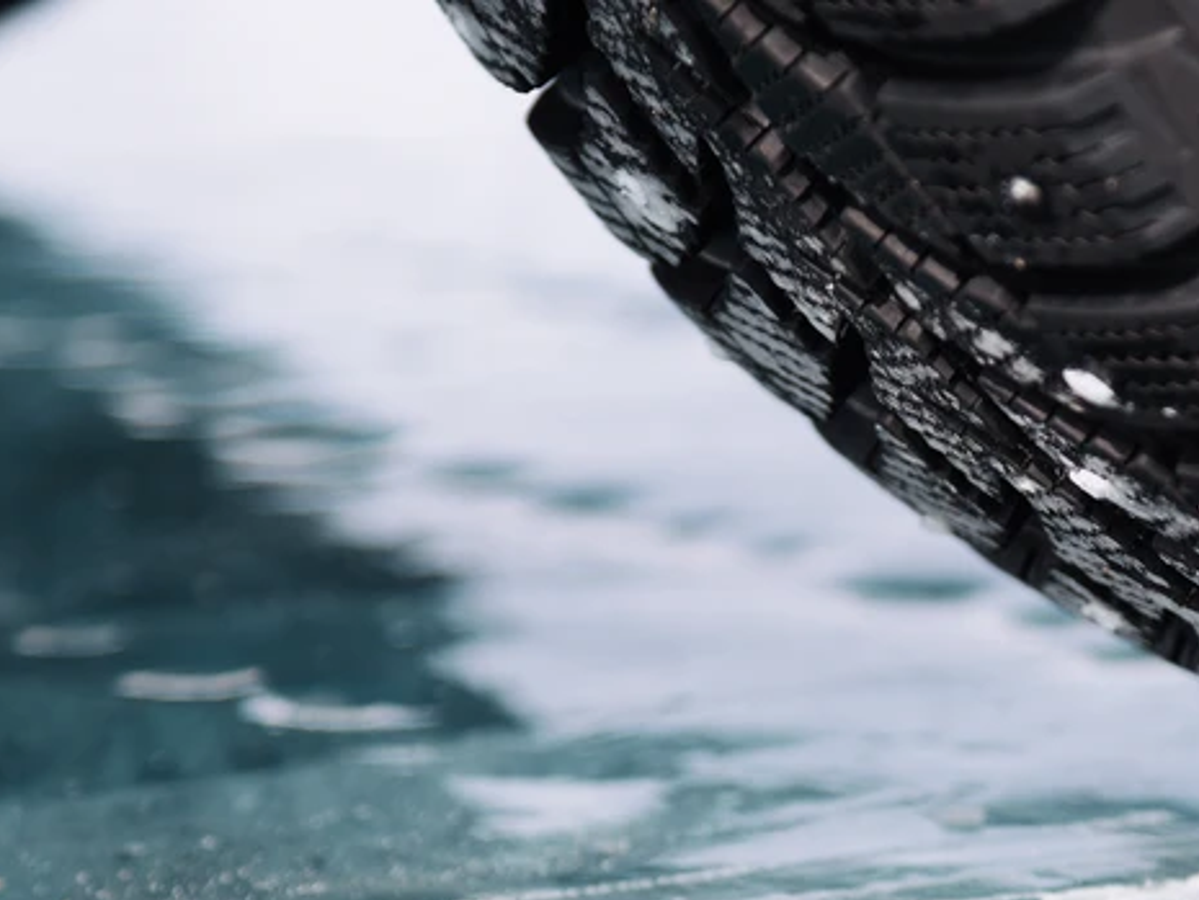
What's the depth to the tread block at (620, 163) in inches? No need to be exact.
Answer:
19 inches
